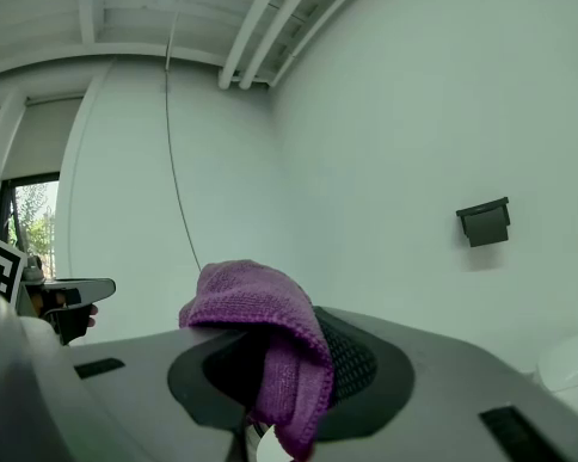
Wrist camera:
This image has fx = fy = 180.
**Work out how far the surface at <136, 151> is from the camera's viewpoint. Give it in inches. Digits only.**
34.3

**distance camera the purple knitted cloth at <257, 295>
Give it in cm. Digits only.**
8.6

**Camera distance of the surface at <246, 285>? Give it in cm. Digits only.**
9.2

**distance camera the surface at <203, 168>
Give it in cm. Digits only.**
109.0

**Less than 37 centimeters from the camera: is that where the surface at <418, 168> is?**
no

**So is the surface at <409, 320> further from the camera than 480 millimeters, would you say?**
yes

